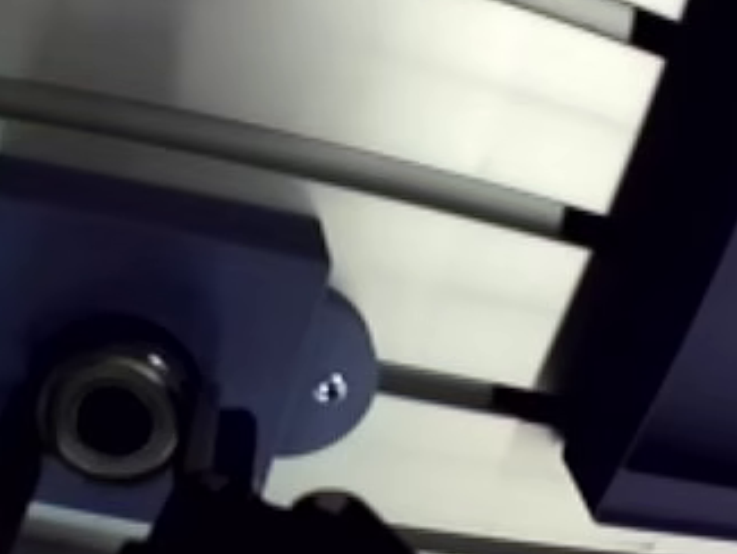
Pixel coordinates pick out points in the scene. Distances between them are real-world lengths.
The Euclidean distance from the spot at pixel (94, 305) to the spot at pixel (112, 180) measures 2.8 centimetres.
In terms of distance to the camera, between the spot at pixel (627, 482) and the spot at pixel (94, 305) the larger belongs to the spot at pixel (627, 482).
The spot at pixel (717, 484) and the spot at pixel (3, 17) are 20.6 centimetres apart.
Looking through the camera, the spot at pixel (388, 205) is about 19.7 centimetres away.
